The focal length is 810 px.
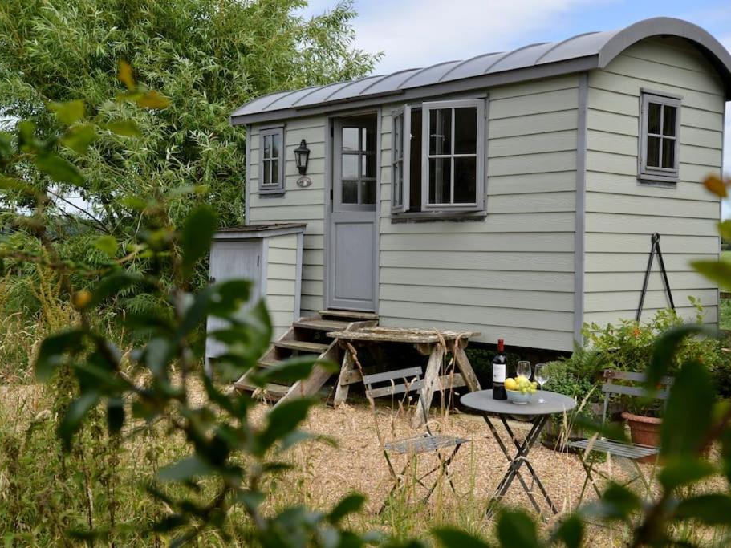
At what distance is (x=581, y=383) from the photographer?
6.06 metres

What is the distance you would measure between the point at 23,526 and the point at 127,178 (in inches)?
309

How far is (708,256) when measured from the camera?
8.14m

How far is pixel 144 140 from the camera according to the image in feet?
35.0

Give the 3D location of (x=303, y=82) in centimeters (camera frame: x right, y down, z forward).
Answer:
(-102, -318, 1348)

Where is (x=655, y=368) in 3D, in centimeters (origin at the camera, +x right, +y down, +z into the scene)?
(17, 5, 46)

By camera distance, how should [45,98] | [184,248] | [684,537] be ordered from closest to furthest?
[184,248]
[684,537]
[45,98]

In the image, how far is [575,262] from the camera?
6.56 meters

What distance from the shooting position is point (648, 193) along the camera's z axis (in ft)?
23.8

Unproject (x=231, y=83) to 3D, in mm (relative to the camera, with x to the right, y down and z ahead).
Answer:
(-2046, -2915, 12420)

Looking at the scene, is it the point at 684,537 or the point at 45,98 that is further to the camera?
the point at 45,98

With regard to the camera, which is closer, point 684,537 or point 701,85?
point 684,537

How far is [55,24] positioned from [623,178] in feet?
27.6

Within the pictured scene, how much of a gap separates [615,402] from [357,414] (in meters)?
2.10

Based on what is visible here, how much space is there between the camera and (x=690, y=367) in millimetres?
440

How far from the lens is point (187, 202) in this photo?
1058 cm

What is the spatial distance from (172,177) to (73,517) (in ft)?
28.3

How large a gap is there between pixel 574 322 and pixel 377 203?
2424 mm

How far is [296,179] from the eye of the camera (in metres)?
8.91

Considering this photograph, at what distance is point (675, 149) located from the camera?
7.54 metres

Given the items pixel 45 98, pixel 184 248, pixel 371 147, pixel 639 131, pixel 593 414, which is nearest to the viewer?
pixel 184 248

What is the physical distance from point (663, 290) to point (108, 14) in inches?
342
